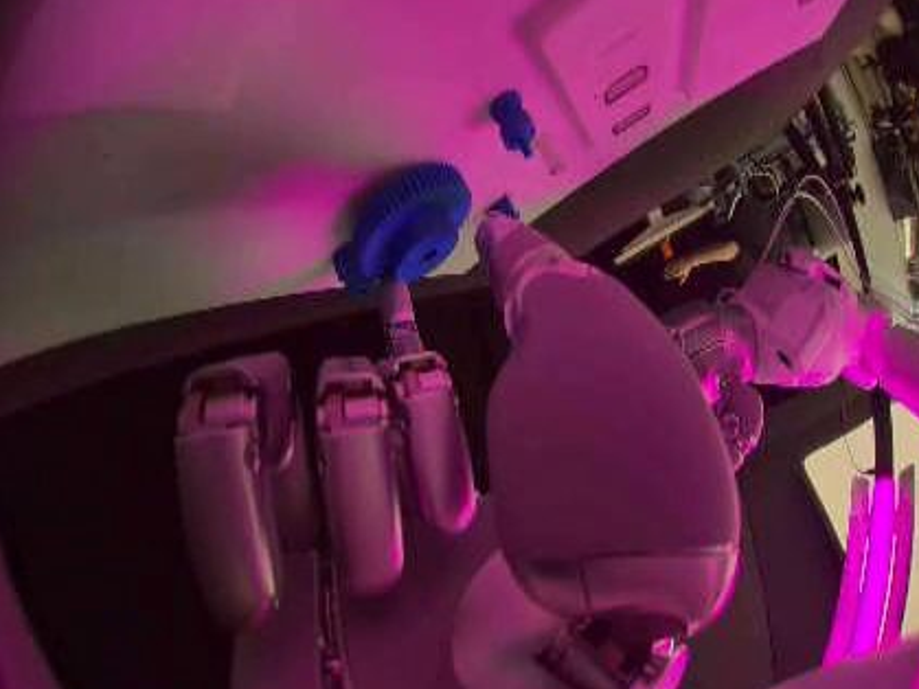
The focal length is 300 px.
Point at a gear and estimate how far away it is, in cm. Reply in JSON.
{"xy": [413, 222], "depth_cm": 12.8}
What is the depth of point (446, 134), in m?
0.107
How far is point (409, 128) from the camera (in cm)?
9.5
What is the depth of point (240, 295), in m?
0.122
